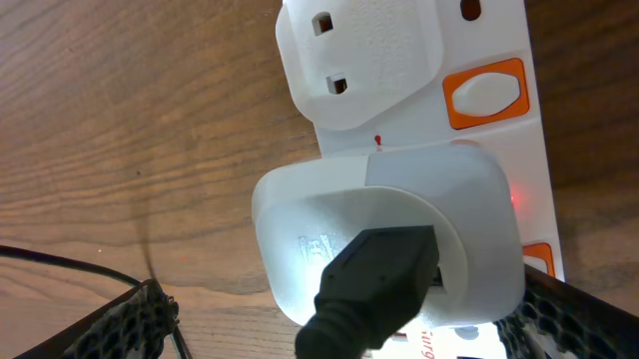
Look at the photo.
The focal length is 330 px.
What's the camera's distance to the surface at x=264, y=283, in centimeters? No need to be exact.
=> 17cm.
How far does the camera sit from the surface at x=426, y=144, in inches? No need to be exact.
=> 4in, roughly.
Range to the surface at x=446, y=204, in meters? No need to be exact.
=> That's 0.07m.
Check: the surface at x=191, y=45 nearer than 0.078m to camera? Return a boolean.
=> False
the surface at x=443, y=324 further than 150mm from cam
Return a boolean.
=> False
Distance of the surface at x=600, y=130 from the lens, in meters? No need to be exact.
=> 0.10m.
